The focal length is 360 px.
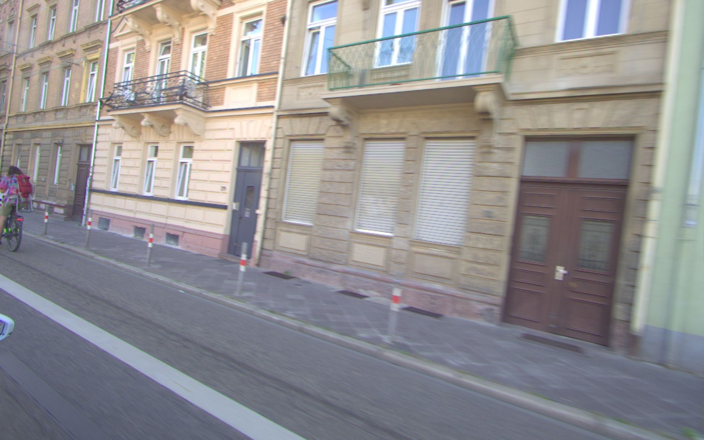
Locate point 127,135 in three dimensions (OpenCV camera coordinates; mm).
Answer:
(-8280, -3341, 13273)

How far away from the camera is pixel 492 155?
6.79 meters

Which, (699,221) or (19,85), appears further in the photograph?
(19,85)

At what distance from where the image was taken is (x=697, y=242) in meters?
5.29

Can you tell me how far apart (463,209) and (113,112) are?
12194mm

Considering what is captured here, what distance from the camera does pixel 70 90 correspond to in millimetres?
16696

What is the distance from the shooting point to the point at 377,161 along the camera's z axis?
8.33 m

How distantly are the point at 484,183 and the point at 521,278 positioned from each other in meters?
1.84

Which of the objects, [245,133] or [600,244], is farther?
[245,133]

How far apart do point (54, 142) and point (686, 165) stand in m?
22.9

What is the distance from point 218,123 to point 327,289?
20.8 feet

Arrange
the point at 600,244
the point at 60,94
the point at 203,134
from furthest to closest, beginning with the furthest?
1. the point at 60,94
2. the point at 203,134
3. the point at 600,244

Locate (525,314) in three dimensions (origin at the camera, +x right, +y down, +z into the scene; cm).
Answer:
(317, 151, 666)

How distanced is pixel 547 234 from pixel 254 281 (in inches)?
231

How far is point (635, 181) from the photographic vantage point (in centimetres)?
574

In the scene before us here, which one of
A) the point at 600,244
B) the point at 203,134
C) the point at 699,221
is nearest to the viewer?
the point at 699,221

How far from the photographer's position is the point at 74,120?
53.2 ft

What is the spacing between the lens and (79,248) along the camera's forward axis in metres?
9.40

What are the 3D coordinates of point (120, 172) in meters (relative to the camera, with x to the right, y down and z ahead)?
(-8.96, -2.13, 13.88)

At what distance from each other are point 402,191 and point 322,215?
213 cm

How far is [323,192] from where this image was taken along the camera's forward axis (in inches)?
347

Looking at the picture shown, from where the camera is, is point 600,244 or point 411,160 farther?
point 411,160

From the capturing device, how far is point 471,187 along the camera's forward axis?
7.16m
